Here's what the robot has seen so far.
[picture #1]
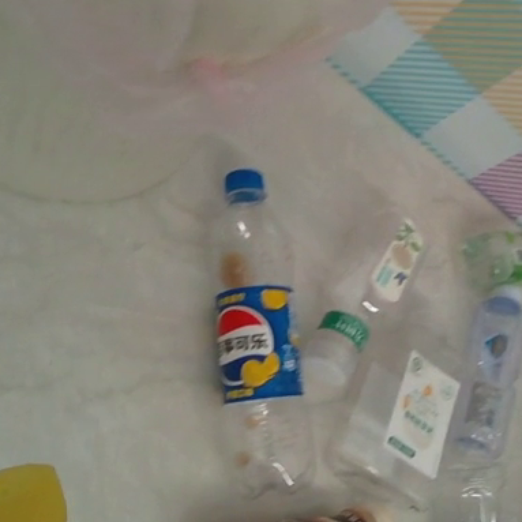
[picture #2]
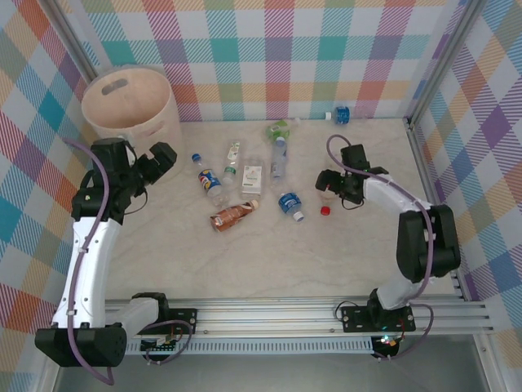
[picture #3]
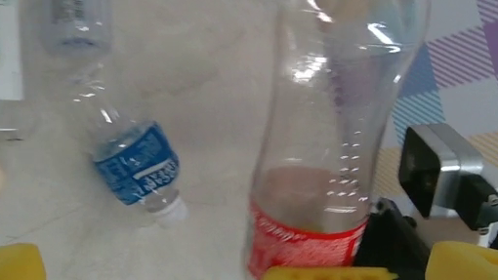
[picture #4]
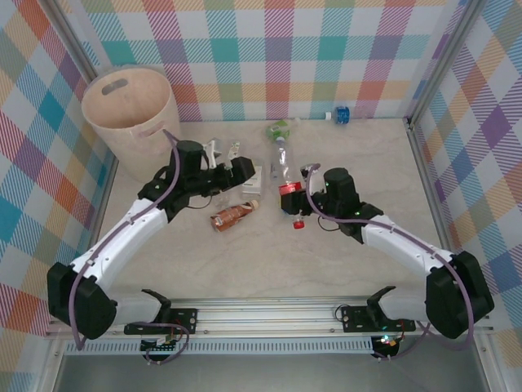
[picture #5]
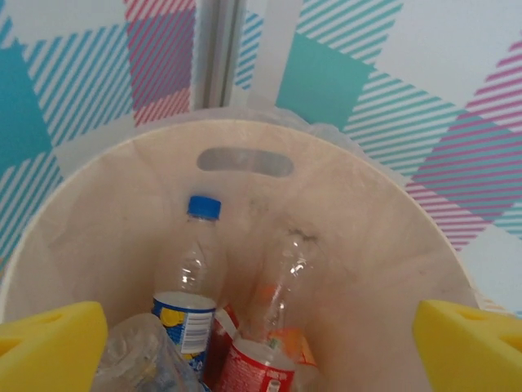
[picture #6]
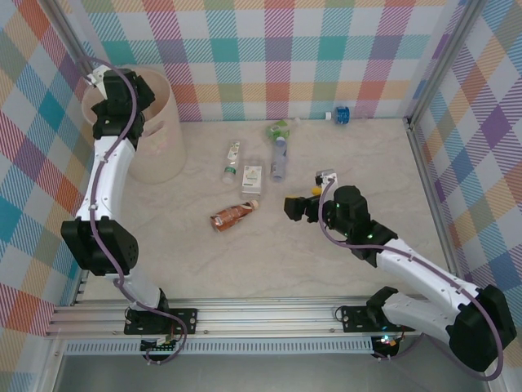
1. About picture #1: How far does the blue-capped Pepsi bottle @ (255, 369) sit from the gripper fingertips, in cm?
around 26.6 cm
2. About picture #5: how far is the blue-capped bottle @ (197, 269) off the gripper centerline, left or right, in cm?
5.5 cm left
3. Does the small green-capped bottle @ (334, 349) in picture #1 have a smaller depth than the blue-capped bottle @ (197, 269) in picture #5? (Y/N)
N
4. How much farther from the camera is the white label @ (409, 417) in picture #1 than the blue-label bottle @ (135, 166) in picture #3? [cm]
11.7 cm
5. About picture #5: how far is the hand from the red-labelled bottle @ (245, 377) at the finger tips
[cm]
around 21.1 cm
